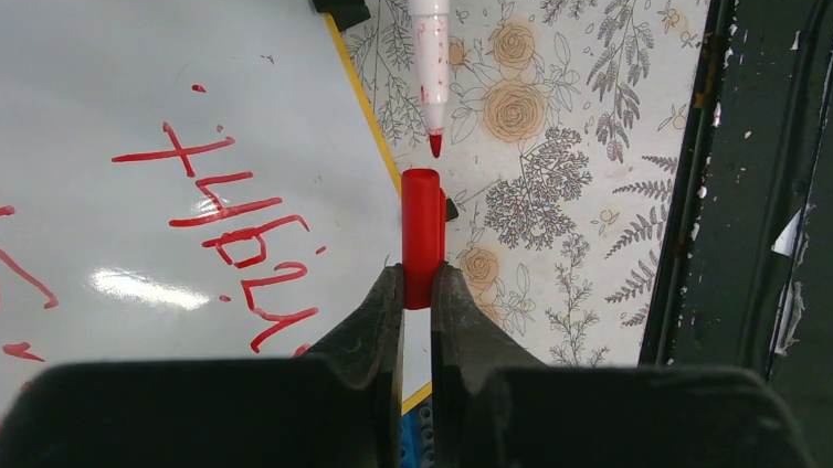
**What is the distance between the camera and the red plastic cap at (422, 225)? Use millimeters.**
134 mm

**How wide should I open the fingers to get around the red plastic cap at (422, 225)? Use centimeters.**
1.2 cm

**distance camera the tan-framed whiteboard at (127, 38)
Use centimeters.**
22.0 cm

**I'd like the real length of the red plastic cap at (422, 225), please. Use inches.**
1.5 in

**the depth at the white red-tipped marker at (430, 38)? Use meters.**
0.111 m

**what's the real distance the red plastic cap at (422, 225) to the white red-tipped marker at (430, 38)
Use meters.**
0.050 m

